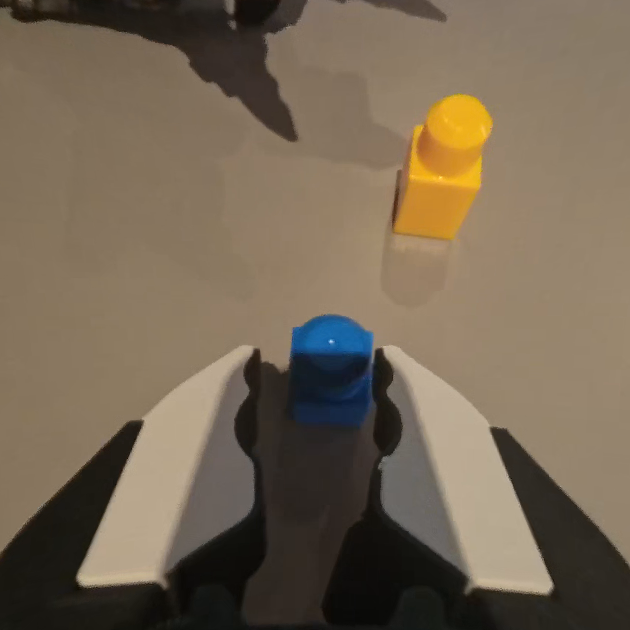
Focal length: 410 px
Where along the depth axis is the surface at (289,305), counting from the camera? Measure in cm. around 20.5 cm
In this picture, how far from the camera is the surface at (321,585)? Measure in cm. around 14.6 cm
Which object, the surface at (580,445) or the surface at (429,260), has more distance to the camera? the surface at (429,260)
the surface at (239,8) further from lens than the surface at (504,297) yep
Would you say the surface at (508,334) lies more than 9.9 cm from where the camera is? yep
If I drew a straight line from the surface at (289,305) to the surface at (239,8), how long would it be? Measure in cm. around 20.9 cm
